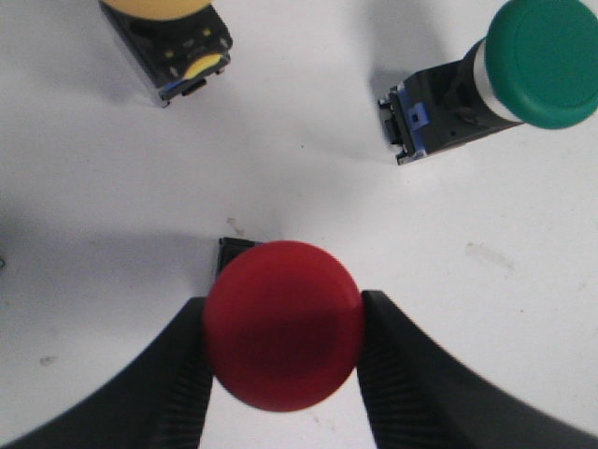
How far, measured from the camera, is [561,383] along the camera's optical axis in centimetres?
21.7

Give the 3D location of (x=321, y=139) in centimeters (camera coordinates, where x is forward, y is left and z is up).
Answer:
(19.5, -1.0, 2.7)

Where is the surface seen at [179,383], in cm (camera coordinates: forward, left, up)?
(8.2, 2.1, -3.2)

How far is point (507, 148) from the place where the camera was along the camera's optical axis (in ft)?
0.699

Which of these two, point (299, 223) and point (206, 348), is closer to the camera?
point (206, 348)

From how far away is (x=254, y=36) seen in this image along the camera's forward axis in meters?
0.191

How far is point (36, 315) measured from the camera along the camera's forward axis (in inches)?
6.82

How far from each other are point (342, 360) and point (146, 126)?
12.6 cm

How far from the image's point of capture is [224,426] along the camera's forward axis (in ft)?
0.610

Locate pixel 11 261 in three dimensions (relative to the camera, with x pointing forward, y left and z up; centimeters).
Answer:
(17.2, 10.7, -2.1)

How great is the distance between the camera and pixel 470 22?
0.209m

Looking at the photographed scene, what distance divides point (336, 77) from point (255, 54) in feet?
0.117

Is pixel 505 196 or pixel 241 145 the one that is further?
pixel 505 196

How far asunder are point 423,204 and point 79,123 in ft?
0.478

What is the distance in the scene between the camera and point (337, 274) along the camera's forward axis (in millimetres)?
106

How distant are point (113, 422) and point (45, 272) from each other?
0.129 meters

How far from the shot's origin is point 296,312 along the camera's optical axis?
0.100 meters

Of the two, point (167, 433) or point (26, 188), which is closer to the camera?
point (167, 433)

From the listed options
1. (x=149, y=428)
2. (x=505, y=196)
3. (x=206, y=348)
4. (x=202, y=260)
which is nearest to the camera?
(x=149, y=428)

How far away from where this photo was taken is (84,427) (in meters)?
0.065

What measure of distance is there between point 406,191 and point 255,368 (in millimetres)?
124

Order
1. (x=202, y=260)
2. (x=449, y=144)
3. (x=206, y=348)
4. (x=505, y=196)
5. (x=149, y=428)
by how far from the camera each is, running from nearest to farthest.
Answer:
(x=149, y=428) → (x=206, y=348) → (x=449, y=144) → (x=202, y=260) → (x=505, y=196)

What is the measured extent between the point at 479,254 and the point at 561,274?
0.144ft
